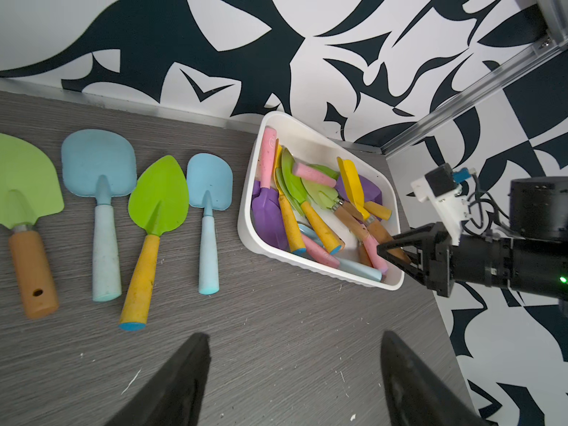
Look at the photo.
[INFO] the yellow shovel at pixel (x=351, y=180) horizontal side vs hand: Right.
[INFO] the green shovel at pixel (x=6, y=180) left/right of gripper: Left.
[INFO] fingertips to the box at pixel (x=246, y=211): 253 mm.
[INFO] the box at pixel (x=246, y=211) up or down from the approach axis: Down.
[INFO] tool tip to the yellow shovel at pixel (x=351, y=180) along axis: 366 mm.
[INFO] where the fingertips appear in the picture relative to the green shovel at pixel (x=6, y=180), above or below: Below.
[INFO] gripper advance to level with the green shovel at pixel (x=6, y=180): 182 mm.
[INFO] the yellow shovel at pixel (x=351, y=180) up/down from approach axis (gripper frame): Down 72 mm.
